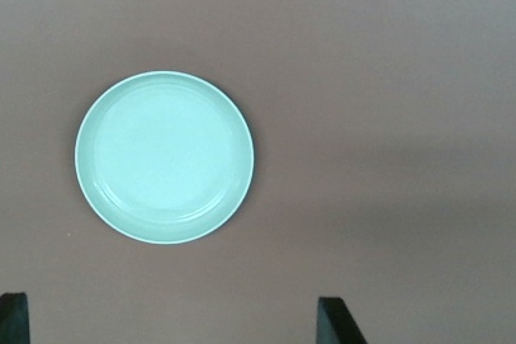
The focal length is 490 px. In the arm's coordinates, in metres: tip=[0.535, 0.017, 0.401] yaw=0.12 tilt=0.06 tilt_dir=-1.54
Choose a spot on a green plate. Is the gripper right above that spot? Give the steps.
Green plate: pixel (165, 155)
Spot straight below the gripper: (198, 120)
Gap right in the image: about -0.039 m
Gap up in the image: about -0.041 m
Image right, in the arm's axes = (cos(yaw), sin(yaw)) = (cos(0.12), sin(0.12)) = (0.993, 0.120)
Image up, in the arm's axes = (-sin(yaw), cos(yaw)) = (-0.120, 0.993)
Move = gap right * image right + gap up * image up = -0.039 * (0.993, 0.120) + (-0.041) * (-0.120, 0.993) = (-0.034, -0.045) m
Goal = tip + move = (0.535, 0.017) + (-0.034, -0.045) = (0.501, -0.028) m
Distance to move = sqrt((-0.034)^2 + (-0.045)^2) = 0.056 m
Lined up (within 0.02 m)? 0.056 >= 0.02, so no
